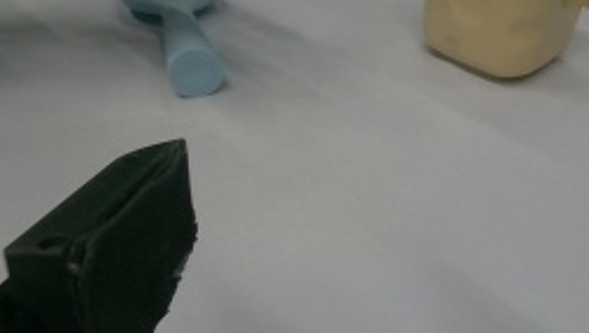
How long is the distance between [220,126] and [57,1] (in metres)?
0.234

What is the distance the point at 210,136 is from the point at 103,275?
0.665ft

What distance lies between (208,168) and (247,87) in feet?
0.256

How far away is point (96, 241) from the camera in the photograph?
0.221 feet

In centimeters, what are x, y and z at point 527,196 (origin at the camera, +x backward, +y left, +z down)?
(-22.5, -10.8, 1.4)

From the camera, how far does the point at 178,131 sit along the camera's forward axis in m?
0.273

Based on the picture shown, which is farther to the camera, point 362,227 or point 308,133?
point 308,133

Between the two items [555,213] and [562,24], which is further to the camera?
[562,24]

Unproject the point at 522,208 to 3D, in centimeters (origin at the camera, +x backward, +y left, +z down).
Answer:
(-21.9, -10.3, 1.9)

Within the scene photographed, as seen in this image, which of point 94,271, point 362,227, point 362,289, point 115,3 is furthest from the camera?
point 115,3

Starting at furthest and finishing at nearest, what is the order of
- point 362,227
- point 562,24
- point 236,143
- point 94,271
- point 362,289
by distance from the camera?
point 562,24
point 236,143
point 362,227
point 362,289
point 94,271

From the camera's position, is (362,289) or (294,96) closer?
(362,289)

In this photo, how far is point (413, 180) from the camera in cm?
23.6

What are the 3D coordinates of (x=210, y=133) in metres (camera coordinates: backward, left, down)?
(-0.270, 0.043, -0.017)

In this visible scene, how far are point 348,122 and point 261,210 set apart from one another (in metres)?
0.080

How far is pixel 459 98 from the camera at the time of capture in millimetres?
293

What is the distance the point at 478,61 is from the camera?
30.5 centimetres

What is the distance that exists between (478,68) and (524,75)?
33mm

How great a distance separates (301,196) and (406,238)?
51mm

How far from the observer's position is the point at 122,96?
0.992 ft

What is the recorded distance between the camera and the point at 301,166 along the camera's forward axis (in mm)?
247

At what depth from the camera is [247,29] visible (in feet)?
1.220

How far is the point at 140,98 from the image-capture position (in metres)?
0.299
